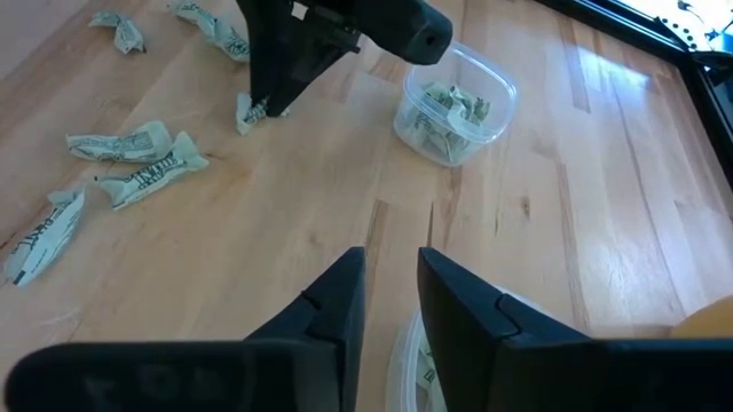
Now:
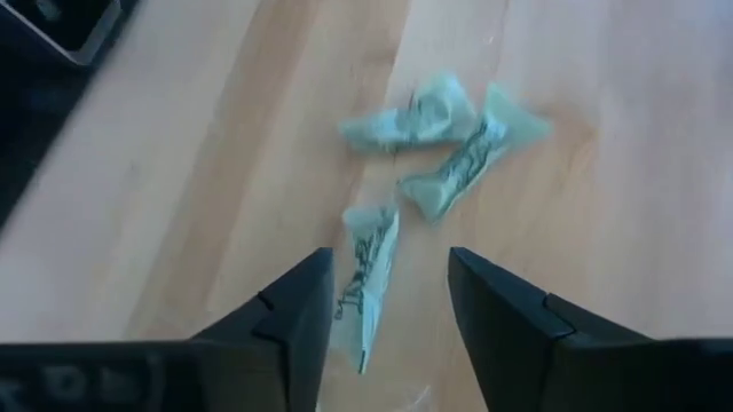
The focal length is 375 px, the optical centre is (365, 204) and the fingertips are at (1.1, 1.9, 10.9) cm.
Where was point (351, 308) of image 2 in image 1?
[25, 246]
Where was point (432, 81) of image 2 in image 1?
[150, 125]
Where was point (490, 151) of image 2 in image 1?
[169, 170]
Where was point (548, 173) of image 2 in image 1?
[208, 191]
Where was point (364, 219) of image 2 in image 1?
[63, 198]
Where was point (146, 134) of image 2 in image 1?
out of view
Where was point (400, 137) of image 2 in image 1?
[111, 153]
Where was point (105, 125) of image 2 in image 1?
out of view
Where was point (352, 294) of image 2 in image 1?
[29, 238]
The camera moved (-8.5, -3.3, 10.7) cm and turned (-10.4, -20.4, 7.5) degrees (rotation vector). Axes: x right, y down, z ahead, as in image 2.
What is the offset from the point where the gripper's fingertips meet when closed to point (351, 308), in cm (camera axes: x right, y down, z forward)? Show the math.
Same point in image 1: (25, 246)
Lens distortion: small
Without the rotation = (25, 246) rotated by (10.4, 20.4, -7.5) degrees = (219, 203)
Parallax in x = 219 - 351 = -132 px
Pixels from centre = 219 - 365 = -146 px
Depth = (focal length * move right - pixels from centre * move ahead) / parallax = (375 * (-8.5) - (-146) * 10.7) / (-132) = (-3187.5 - (-1562.2)) / (-132) = -1625.3 / (-132) = 12.3 cm
Right of the camera = (x - centre x) * depth / focal length = (351 - 365) * 12.3 / 375 = -0.5 cm
Down from the camera = (y - centre y) * depth / focal length = (308 - 204) * 12.3 / 375 = 3.4 cm
Offset = (right, down, depth) - fingertips = (-0.5, 3.4, 12.3) - (1.1, 1.9, 10.9) = (-1.6, 1.5, 1.4) cm
Would closing now pinch that exact spot? no
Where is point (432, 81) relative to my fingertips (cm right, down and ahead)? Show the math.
Same point in image 1: (150, 125)
Lens distortion: small
Without the rotation = (150, 125) rotated by (10.4, 20.4, -7.5) degrees = (285, 84)
Parallax in x = 285 - 432 = -147 px
Pixels from centre = 285 - 365 = -80 px
Depth = (focal length * move right - pixels from centre * move ahead) / parallax = (375 * (-8.5) - (-80) * 10.7) / (-147) = (-3187.5 - (-856)) / (-147) = -2331.5 / (-147) = 15.9 cm
Right of the camera = (x - centre x) * depth / focal length = (432 - 365) * 15.9 / 375 = 2.8 cm
Down from the camera = (y - centre y) * depth / focal length = (81 - 204) * 15.9 / 375 = -5.2 cm
Offset = (right, down, depth) - fingertips = (2.8, -5.2, 15.9) - (1.1, 1.9, 10.9) = (1.7, -7.1, 5.0) cm
Would closing now pinch that exact spot? no
